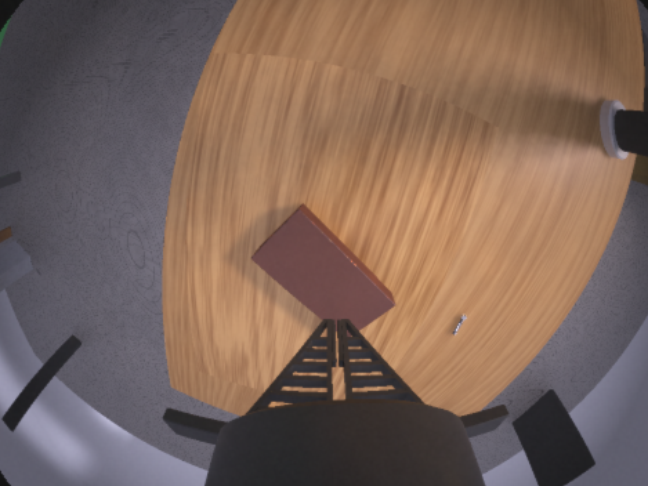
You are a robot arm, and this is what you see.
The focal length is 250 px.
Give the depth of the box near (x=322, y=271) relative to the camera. roughly 22.3 cm
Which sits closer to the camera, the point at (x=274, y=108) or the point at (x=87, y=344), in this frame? the point at (x=274, y=108)
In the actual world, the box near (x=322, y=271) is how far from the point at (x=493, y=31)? roughly 31.5 cm
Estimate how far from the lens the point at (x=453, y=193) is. roughly 21.5 cm
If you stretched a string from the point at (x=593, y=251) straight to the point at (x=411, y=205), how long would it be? roughly 34.7 cm
